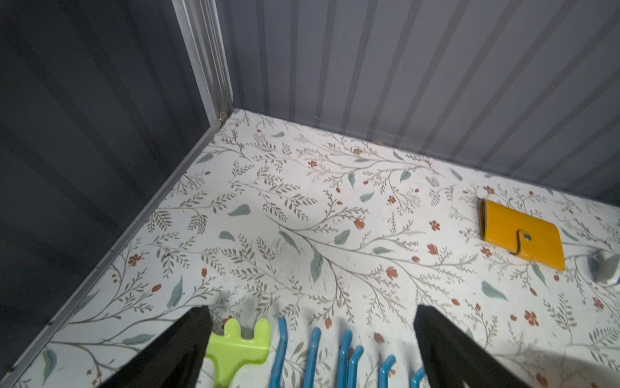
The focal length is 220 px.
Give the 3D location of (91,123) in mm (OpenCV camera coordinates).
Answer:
(-254, -77, 253)

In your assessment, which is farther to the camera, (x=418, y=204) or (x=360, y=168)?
(x=360, y=168)

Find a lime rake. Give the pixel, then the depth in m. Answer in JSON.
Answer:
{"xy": [238, 350], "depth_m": 0.212}

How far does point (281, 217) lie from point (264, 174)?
0.271 ft

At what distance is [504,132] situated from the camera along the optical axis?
1.256ft

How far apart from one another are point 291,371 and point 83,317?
220 mm

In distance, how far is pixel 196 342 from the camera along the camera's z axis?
8.7cm

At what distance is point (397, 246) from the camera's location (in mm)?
305

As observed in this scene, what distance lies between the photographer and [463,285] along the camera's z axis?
28.2 centimetres

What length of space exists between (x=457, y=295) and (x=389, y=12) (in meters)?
0.367

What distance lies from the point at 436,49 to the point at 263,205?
1.101 ft

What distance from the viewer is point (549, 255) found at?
301mm

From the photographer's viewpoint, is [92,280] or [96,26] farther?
[92,280]

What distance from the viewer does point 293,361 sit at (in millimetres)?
222

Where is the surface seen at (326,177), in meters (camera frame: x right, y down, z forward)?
(0.028, -0.026, 0.365)

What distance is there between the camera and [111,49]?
0.256 meters

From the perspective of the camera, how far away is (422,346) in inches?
3.62

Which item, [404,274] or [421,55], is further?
[421,55]
